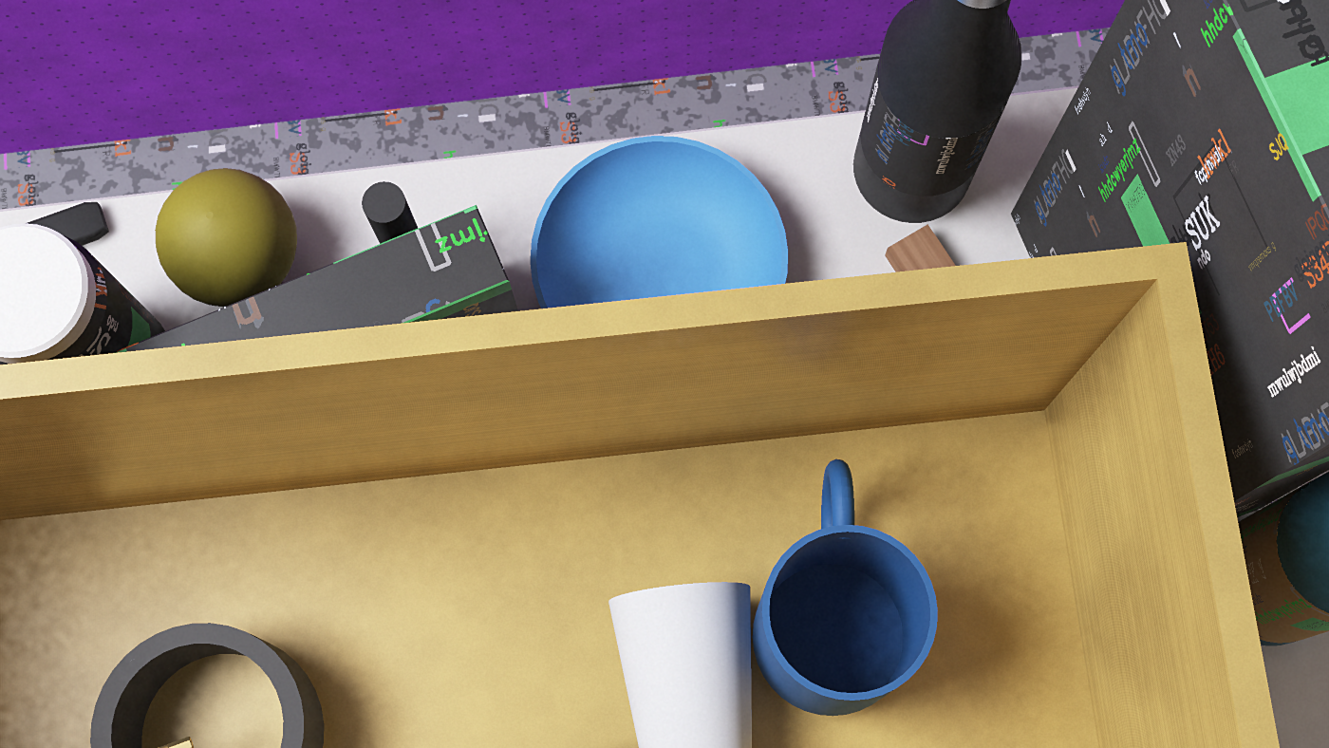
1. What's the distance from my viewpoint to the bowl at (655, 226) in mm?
916
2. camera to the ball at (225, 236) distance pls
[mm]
852
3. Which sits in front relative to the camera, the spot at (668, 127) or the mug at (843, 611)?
mug at (843, 611)
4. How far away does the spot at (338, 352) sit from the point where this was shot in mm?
677
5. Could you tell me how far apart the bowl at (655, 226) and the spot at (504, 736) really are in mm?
259
